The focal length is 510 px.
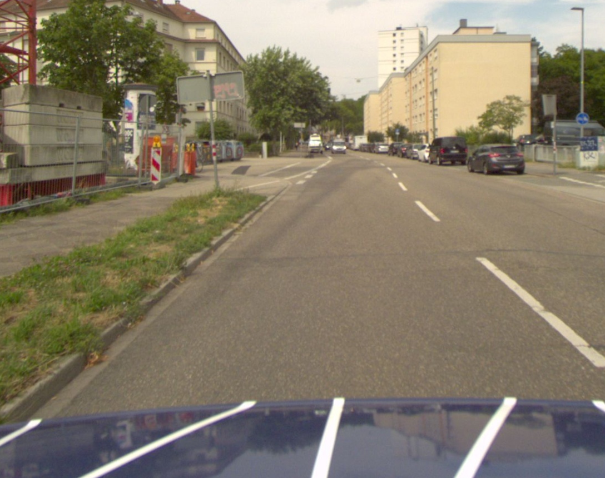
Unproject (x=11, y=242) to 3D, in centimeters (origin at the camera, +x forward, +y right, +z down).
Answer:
(835, -445, 0)

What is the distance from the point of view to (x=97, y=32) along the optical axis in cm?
2191

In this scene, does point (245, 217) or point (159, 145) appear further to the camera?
point (159, 145)

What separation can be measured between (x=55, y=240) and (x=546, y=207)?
33.4 ft

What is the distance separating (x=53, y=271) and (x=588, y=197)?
12814mm

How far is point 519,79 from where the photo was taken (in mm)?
63816

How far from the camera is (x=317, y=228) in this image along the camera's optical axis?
31.4ft

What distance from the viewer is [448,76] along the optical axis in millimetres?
64545

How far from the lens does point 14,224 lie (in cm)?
969

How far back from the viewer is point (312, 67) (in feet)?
160

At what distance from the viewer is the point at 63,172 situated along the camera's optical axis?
14.7m

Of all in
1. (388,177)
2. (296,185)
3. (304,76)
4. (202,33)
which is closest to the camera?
(296,185)

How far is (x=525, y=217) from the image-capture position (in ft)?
32.6

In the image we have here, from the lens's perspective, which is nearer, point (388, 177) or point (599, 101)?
point (388, 177)

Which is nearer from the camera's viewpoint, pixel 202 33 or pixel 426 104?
pixel 202 33

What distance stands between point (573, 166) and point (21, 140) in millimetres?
24413

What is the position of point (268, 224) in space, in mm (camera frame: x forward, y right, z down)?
(10352, -630, -333)

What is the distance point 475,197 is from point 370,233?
19.4 feet

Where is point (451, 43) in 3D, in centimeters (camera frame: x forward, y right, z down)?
(6364, 2029, -2615)

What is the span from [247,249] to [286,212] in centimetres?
365

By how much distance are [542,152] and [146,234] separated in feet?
96.7

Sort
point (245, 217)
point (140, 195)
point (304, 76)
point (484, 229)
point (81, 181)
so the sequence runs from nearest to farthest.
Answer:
point (484, 229), point (245, 217), point (140, 195), point (81, 181), point (304, 76)

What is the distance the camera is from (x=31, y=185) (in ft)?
43.9
